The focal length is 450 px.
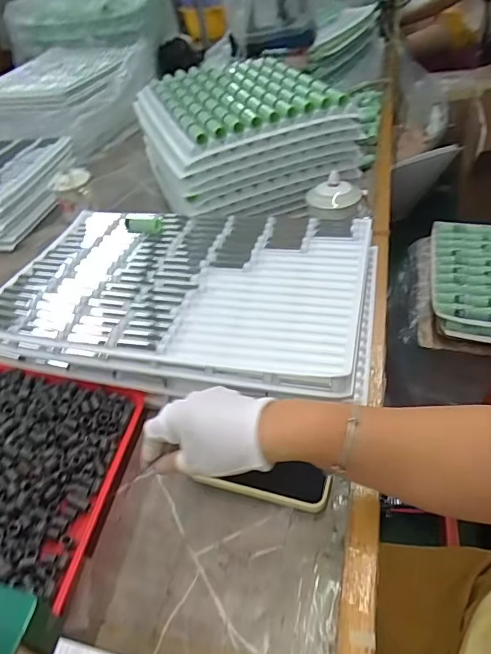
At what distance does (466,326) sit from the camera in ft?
2.72

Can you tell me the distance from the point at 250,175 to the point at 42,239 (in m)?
0.50

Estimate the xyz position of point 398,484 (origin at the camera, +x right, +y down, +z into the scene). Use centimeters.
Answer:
(12.1, 12.5, 36.1)

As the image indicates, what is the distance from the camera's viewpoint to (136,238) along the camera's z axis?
0.71 metres

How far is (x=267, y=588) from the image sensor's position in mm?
412

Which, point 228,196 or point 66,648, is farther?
point 228,196

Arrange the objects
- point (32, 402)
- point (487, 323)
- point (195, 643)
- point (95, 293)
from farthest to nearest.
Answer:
point (487, 323) → point (95, 293) → point (32, 402) → point (195, 643)

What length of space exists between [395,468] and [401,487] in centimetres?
1.7

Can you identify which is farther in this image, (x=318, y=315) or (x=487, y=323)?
(x=487, y=323)

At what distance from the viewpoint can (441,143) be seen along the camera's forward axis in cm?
179.3

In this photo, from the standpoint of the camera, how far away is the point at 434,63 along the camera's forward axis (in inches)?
85.79

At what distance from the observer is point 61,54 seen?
132.4 cm

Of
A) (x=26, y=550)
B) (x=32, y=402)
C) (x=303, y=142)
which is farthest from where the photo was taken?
(x=303, y=142)

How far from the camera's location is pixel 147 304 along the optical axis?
58.6 cm

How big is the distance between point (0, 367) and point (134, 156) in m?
0.80

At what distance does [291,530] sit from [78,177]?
0.79 metres

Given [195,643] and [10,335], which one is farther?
[10,335]

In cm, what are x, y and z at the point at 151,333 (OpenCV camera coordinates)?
(-11.2, 0.8, 53.6)

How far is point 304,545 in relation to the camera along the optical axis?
434 millimetres

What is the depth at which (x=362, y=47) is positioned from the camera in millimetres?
1501

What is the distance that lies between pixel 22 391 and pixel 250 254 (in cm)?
34.5

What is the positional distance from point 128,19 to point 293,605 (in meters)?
1.65

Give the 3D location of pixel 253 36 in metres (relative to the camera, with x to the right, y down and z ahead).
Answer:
(0.018, -0.655, 1.017)
